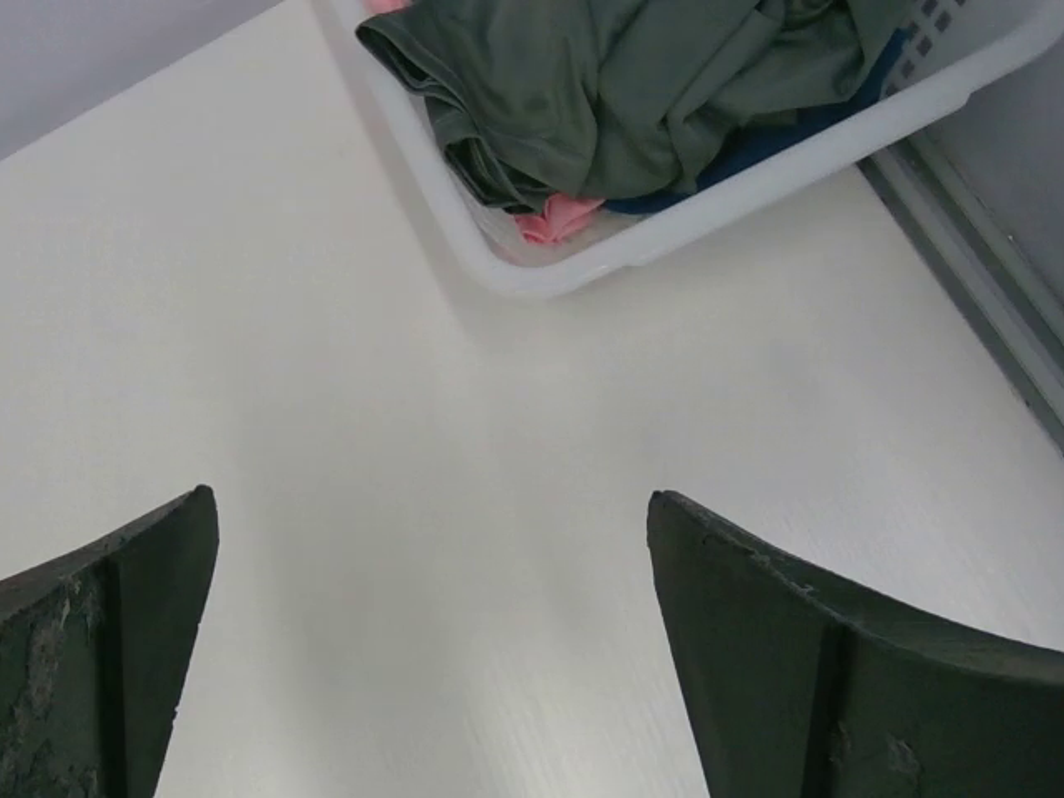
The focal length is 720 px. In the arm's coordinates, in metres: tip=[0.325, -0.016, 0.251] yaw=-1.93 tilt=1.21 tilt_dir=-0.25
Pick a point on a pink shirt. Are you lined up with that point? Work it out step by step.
Pink shirt: at (556, 220)
Going straight down, the gripper lands at: (563, 586)
Offset right in the picture ≈ 0.010 m
Offset up in the picture ≈ 0.181 m
Picture right, in the arm's axes = (cos(yaw), sin(yaw)) = (cos(-1.93), sin(-1.93)) = (-0.352, -0.936)
Picture up, in the arm's axes = (-sin(yaw), cos(yaw)) = (0.936, -0.352)
Move = offset right × picture right + offset up × picture up = 0.010 × (-0.352, -0.936) + 0.181 × (0.936, -0.352) = (0.166, -0.073) m
Goal = tip + move = (0.325, -0.016) + (0.166, -0.073) = (0.491, -0.089) m
Distance to move = √(0.166² + (-0.073)²) = 0.181 m
Lined up (within 0.02 m)? 0.181 ≥ 0.02, so no
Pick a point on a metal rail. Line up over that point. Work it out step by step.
Metal rail: at (1024, 333)
Going straight down, the gripper lands at: (563, 586)
Offset right in the picture ≈ 0.228 m
Offset up in the picture ≈ 0.113 m
Picture right, in the arm's axes = (cos(yaw), sin(yaw)) = (cos(-1.93), sin(-1.93)) = (-0.352, -0.936)
Picture up, in the arm's axes = (-sin(yaw), cos(yaw)) = (0.936, -0.352)
Move = offset right × picture right + offset up × picture up = 0.228 × (-0.352, -0.936) + 0.113 × (0.936, -0.352) = (0.026, -0.253) m
Goal = tip + move = (0.325, -0.016) + (0.026, -0.253) = (0.351, -0.269) m
Distance to move = √(0.026² + (-0.253)²) = 0.254 m
Lined up before the move (within 0.02 m)? 0.254 ≥ 0.02, so no
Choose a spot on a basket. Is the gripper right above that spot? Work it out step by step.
Basket: at (742, 208)
Going straight down, the gripper lands at: (563, 586)
Offset right in the picture ≈ 0.092 m
Offset up in the picture ≈ 0.140 m
Picture right, in the arm's axes = (cos(yaw), sin(yaw)) = (cos(-1.93), sin(-1.93)) = (-0.352, -0.936)
Picture up, in the arm's axes = (-sin(yaw), cos(yaw)) = (0.936, -0.352)
Move = offset right × picture right + offset up × picture up = 0.092 × (-0.352, -0.936) + 0.140 × (0.936, -0.352) = (0.099, -0.135) m
Goal = tip + move = (0.325, -0.016) + (0.099, -0.135) = (0.424, -0.151) m
Distance to move = √(0.099² + (-0.135)²) = 0.167 m
Lined up (within 0.02 m)? 0.167 ≥ 0.02, so no
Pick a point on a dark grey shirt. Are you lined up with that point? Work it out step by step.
Dark grey shirt: at (642, 82)
Going straight down, the gripper lands at: (563, 586)
Offset right in the picture ≈ 0.058 m
Offset up in the picture ≈ 0.221 m
Picture right, in the arm's axes = (cos(yaw), sin(yaw)) = (cos(-1.93), sin(-1.93)) = (-0.352, -0.936)
Picture up, in the arm's axes = (-sin(yaw), cos(yaw)) = (0.936, -0.352)
Move = offset right × picture right + offset up × picture up = 0.058 × (-0.352, -0.936) + 0.221 × (0.936, -0.352) = (0.186, -0.132) m
Goal = tip + move = (0.325, -0.016) + (0.186, -0.132) = (0.511, -0.148) m
Distance to move = √(0.186² + (-0.132)²) = 0.228 m
Lined up (within 0.02 m)? 0.228 ≥ 0.02, so no
